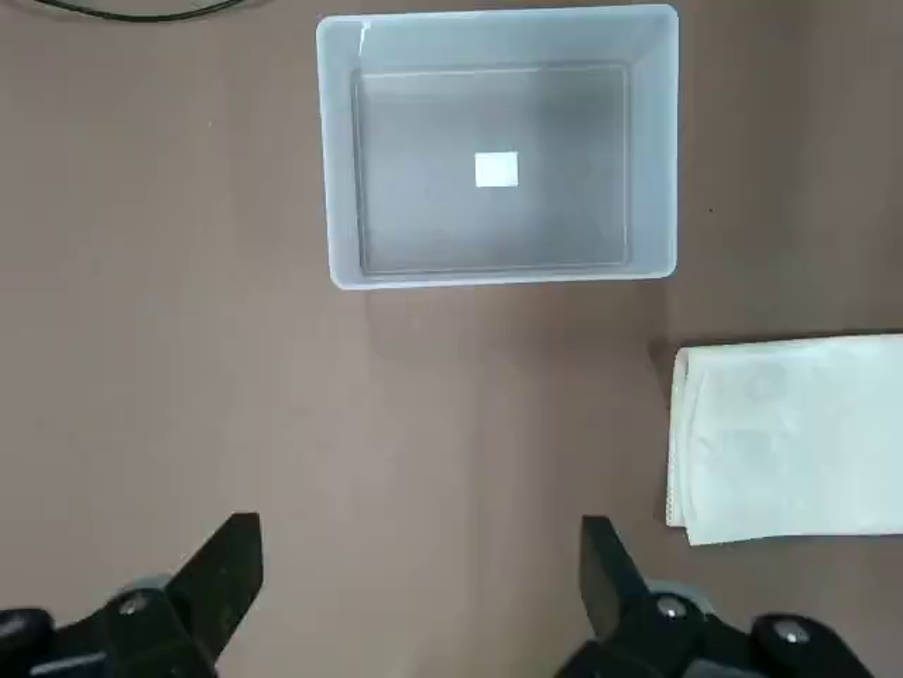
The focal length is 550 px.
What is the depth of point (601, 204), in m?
0.601
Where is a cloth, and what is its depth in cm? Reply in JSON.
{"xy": [785, 445], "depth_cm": 61.4}
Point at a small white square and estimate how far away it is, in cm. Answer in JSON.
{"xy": [497, 168], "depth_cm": 59.6}
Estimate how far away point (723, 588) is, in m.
0.650
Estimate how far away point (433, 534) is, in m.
0.643
